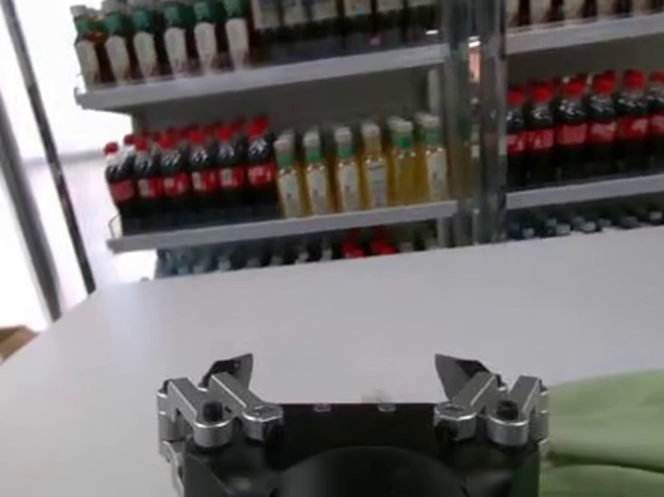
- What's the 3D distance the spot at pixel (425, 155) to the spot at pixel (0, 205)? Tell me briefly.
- Somewhere around 1755 millimeters.
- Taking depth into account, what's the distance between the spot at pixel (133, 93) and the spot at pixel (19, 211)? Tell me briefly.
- approx 1108 millimeters
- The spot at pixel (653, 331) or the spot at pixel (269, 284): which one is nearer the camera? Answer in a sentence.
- The spot at pixel (653, 331) is nearer the lens.
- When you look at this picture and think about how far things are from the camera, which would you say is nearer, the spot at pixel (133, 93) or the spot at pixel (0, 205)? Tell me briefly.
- Looks like the spot at pixel (133, 93).
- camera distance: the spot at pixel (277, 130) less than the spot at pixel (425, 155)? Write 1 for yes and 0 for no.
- 0
